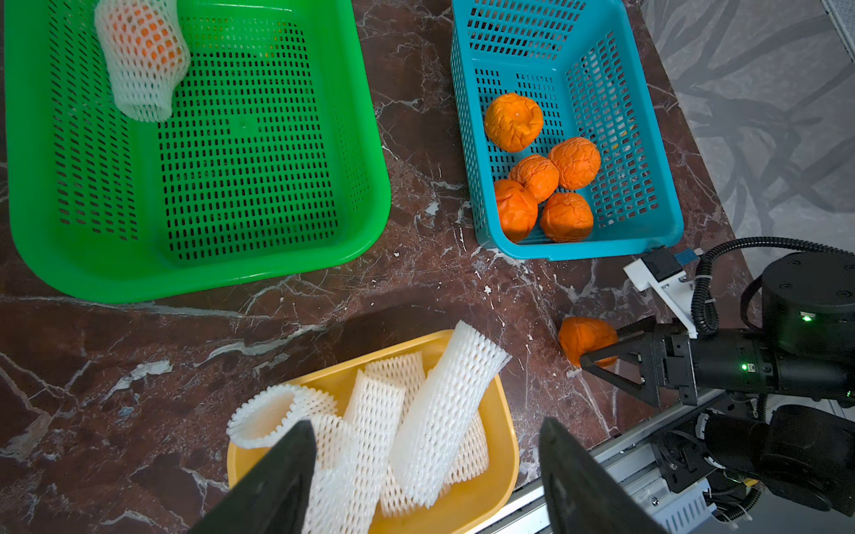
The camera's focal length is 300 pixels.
1. need to line up on the yellow tray @ [502, 463], how much each way
Report lengths in meters. Answer in a sentence.
Pointing the fingers straight at the yellow tray @ [502, 463] calls for a shift of 0.077 m right and 0.212 m down.
2. How much does the wrist need to advance for the fingertips to be even with the yellow tray @ [502, 463]? Report lengths in meters. Answer in a sentence.
The gripper's remaining advance to be level with the yellow tray @ [502, 463] is 0.122 m.
